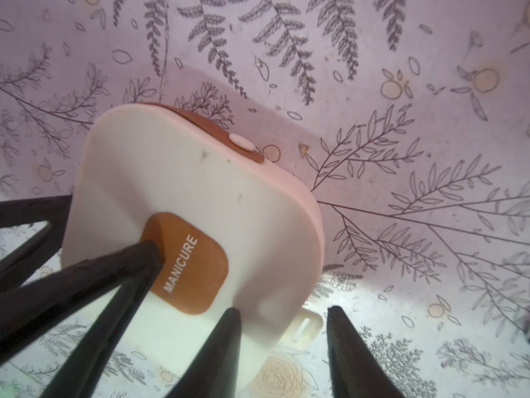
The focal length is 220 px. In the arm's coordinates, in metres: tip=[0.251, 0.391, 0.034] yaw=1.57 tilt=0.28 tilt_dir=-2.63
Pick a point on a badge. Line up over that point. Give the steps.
Badge: pixel (189, 272)
Going straight down, the gripper lands at: (285, 319)
Offset right in the picture ≈ -0.042 m
Offset up in the picture ≈ 0.019 m
Picture right, in the arm's axes = (cos(yaw), sin(yaw)) = (cos(1.57), sin(1.57)) = (0.001, 1.000)
Picture up, in the arm's axes = (-sin(yaw), cos(yaw)) = (-1.000, 0.001)
Move = offset right · picture right + offset up · picture up = -0.042 · (0.001, 1.000) + 0.019 · (-1.000, 0.001) = (-0.019, -0.042) m
New position = tip + move = (0.251, 0.391) + (-0.019, -0.042) = (0.232, 0.349) m
Distance to move = √((-0.019)² + (-0.042)²) = 0.046 m
Already lined up (within 0.02 m)? 0.046 ≥ 0.02, so no
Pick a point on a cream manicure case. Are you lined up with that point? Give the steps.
Cream manicure case: pixel (192, 193)
Going straight down, the gripper lands at: (285, 319)
Offset right in the picture ≈ -0.037 m
Offset up in the picture ≈ 0.052 m
Picture right, in the arm's axes = (cos(yaw), sin(yaw)) = (cos(1.57), sin(1.57)) = (0.001, 1.000)
Picture up, in the arm's axes = (-sin(yaw), cos(yaw)) = (-1.000, 0.001)
Move = offset right · picture right + offset up · picture up = -0.037 · (0.001, 1.000) + 0.052 · (-1.000, 0.001) = (-0.052, -0.037) m
New position = tip + move = (0.251, 0.391) + (-0.052, -0.037) = (0.199, 0.354) m
Distance to move = √((-0.052)² + (-0.037)²) = 0.064 m
Lined up (within 0.02 m)? 0.064 ≥ 0.02, so no
